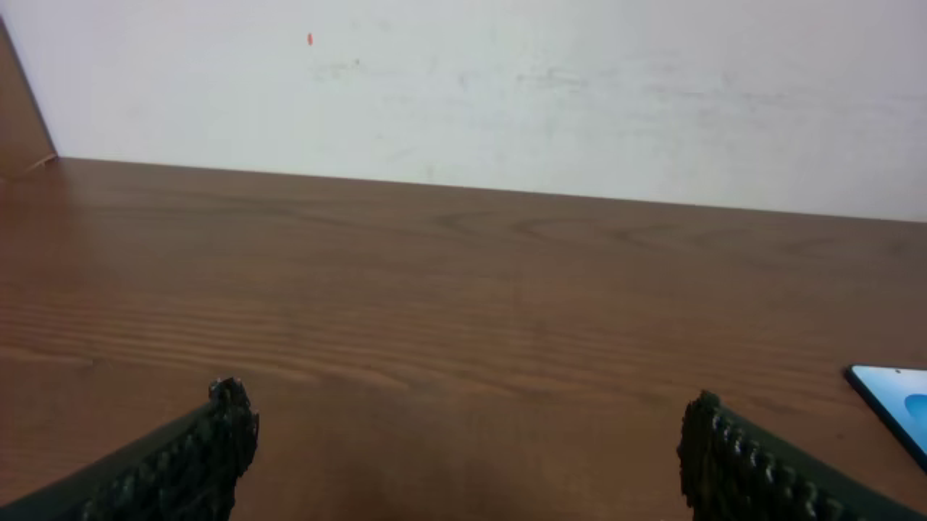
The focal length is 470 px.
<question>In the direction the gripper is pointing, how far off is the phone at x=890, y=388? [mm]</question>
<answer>193 mm</answer>
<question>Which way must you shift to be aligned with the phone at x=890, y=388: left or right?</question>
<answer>Right</answer>
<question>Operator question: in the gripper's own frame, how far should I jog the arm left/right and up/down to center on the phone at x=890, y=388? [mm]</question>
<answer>Right 308 mm and down 160 mm</answer>
